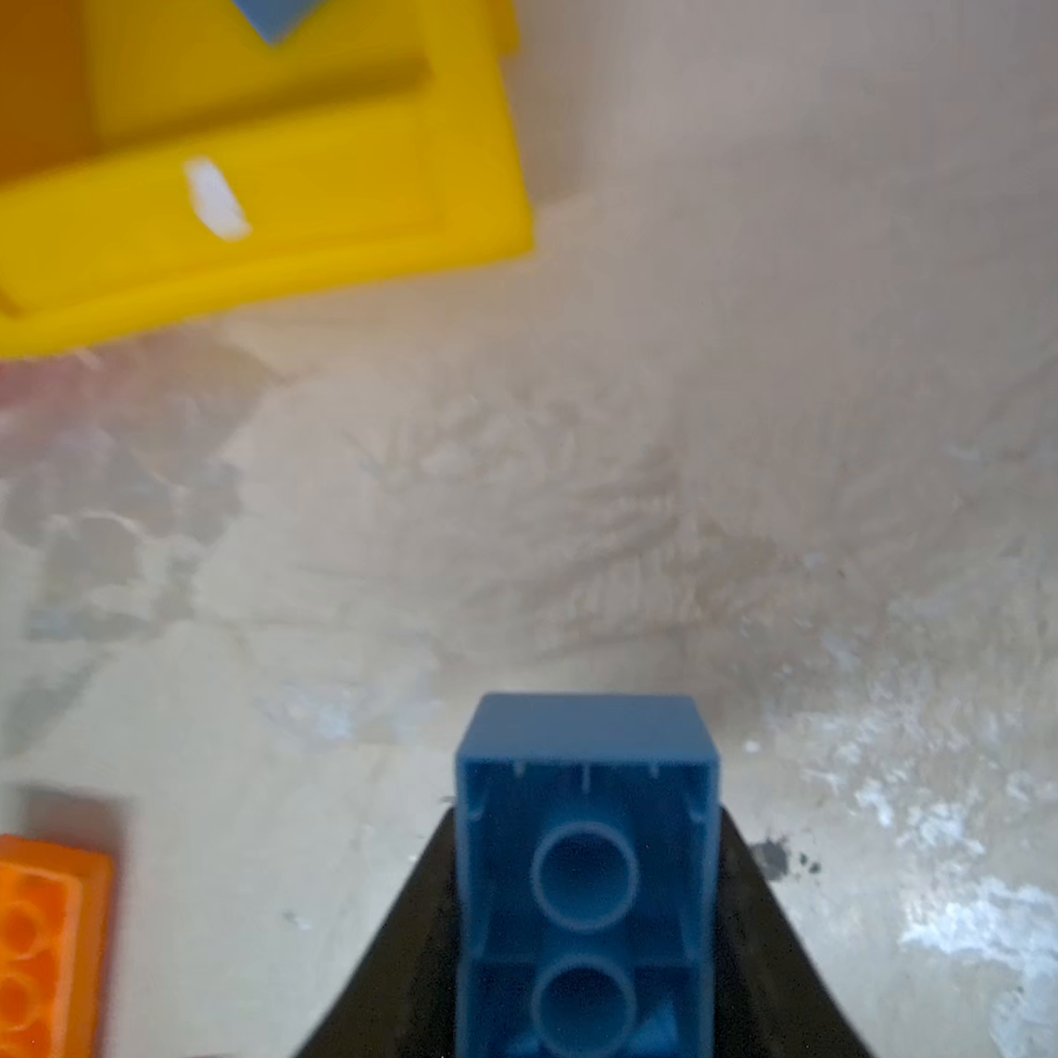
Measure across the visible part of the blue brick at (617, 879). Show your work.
Physical size ≈ 3.1 cm
Endpoints: (458, 879), (715, 879)
Size in the image = 715 - 458 = 257 px
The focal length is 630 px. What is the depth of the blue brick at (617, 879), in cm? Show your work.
Distance from the camera = focal length * physical size / size in the image = 630 * 3.1 / 257 = 7.6 cm
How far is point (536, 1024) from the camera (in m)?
0.07
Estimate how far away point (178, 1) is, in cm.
15.2
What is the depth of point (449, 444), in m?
0.15
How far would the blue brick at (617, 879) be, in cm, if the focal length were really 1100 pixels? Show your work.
Distance from the camera = focal length * physical size / size in the image = 1100 * 3.1 / 257 = 13.3 cm
